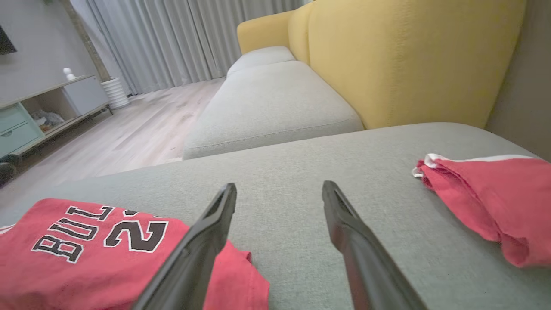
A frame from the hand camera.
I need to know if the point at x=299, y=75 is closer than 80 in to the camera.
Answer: Yes.
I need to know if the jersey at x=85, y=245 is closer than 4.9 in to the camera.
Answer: No.
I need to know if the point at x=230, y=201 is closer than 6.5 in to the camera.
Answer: Yes.
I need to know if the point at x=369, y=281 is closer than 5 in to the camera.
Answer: Yes.
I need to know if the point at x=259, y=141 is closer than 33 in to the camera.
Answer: Yes.
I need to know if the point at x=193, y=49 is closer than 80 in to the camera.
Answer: No.
